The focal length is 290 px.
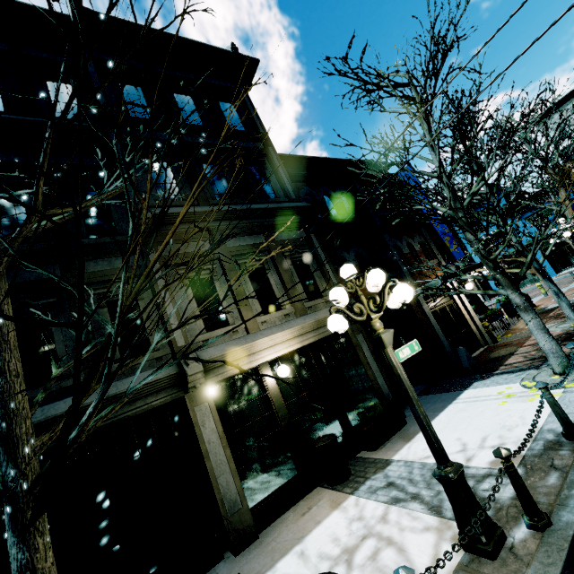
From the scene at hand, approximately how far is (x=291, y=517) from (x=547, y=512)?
4220mm

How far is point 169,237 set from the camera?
2334 mm

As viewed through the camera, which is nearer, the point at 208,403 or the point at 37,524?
the point at 37,524

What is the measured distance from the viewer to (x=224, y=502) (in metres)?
5.48

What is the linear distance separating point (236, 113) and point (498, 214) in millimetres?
10379

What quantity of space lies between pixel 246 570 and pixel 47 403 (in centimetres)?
449

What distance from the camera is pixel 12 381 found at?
92.2 inches

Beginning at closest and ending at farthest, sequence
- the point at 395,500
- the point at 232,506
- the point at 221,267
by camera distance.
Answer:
the point at 395,500
the point at 232,506
the point at 221,267

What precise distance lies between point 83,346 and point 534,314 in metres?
9.97

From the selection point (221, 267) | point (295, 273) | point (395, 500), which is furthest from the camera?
point (295, 273)

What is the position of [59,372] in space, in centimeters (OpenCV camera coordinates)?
(-244, 92, 308)

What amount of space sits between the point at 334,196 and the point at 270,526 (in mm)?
10738

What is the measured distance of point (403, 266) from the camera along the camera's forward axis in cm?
1183

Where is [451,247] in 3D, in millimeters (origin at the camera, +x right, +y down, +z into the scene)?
(7468, -1770, 13023)

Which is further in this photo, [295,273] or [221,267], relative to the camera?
[295,273]

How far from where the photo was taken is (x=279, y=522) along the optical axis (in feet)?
18.7

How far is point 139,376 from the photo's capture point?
5773 mm

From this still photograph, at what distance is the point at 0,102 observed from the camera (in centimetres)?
708

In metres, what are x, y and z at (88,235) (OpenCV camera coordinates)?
(-4.67, -1.21, 6.75)

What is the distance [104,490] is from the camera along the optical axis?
16.7ft

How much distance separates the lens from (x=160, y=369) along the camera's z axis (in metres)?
2.42

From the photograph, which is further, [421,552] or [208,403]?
[208,403]

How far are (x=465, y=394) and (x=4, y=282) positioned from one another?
9.86 m
